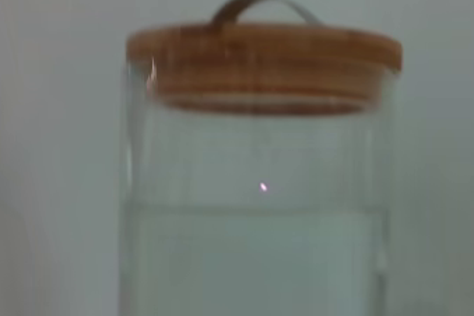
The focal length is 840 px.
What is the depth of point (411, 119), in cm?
59.9
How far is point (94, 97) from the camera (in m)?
0.88
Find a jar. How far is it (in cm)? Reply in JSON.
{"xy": [253, 262], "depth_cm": 42.8}
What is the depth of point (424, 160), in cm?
59.3
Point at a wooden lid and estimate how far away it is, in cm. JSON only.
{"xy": [312, 69], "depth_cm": 42.1}
